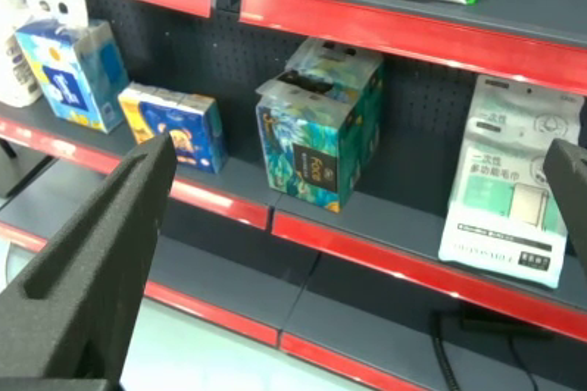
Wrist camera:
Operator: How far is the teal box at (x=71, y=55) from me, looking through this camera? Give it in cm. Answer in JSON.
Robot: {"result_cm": 76.0}
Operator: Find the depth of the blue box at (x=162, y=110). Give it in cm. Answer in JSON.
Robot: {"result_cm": 73.8}
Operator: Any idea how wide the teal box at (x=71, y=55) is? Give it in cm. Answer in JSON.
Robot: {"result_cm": 14.5}
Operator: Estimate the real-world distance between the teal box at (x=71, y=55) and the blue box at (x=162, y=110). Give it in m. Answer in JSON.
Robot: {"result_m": 0.179}
